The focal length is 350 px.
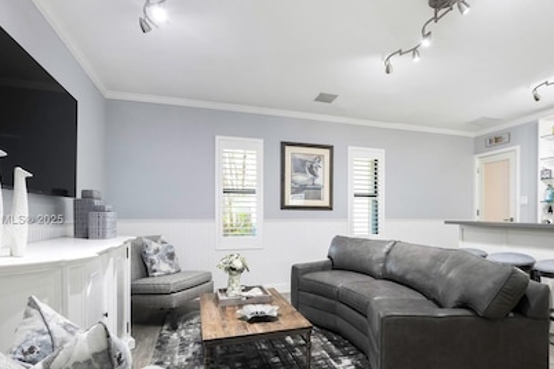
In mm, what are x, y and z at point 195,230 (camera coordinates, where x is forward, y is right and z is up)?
(4881, -1047, -641)

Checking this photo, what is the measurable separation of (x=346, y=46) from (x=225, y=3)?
3.69 ft

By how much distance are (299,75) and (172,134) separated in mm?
1927

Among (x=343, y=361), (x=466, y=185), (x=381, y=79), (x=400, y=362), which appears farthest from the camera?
(x=466, y=185)

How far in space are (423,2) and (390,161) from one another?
3436mm

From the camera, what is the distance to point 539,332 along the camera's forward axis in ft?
5.43

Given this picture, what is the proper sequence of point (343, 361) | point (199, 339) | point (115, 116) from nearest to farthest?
1. point (343, 361)
2. point (199, 339)
3. point (115, 116)

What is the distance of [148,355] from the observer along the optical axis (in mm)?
2859

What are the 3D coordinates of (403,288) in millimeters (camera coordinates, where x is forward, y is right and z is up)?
(2789, 1078, -883)

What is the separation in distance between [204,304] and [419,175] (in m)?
4.45

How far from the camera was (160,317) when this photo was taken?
395cm

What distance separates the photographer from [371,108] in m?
5.07

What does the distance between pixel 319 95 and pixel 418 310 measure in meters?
3.35

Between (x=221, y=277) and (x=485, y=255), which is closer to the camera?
(x=485, y=255)

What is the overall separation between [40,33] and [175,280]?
7.45ft

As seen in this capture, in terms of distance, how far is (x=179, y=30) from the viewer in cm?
323

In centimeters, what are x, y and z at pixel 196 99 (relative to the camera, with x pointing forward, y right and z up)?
(501, -100, 109)

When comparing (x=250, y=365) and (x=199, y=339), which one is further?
(x=199, y=339)

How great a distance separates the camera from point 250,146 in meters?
5.16

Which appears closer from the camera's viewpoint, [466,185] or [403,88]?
[403,88]

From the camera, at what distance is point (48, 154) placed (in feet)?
8.72

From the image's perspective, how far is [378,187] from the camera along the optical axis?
18.6ft

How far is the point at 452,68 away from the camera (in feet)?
11.9
